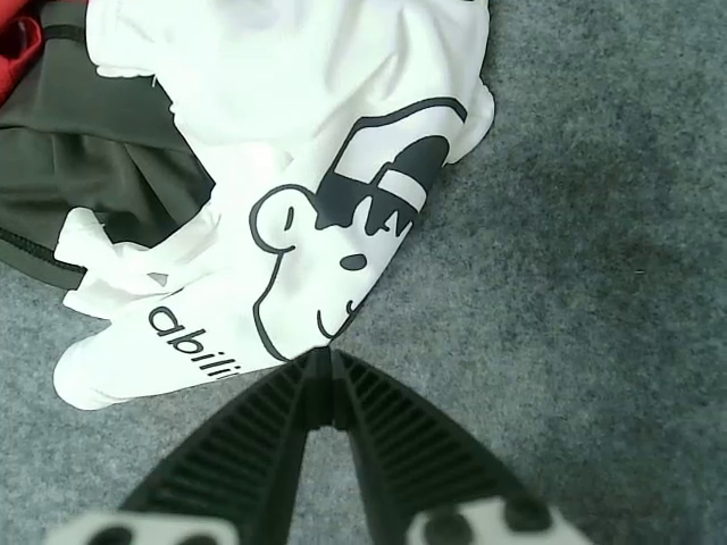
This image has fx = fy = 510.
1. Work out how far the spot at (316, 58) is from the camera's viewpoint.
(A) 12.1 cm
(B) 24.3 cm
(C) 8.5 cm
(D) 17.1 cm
(D)
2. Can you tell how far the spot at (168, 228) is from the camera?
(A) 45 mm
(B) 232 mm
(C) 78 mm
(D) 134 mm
(B)
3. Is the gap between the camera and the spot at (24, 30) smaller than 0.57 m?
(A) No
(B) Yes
(B)
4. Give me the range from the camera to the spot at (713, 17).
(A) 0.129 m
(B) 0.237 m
(B)
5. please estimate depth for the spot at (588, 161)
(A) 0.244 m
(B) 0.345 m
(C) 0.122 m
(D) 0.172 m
(A)
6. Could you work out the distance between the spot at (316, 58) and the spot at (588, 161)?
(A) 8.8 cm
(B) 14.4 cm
(B)
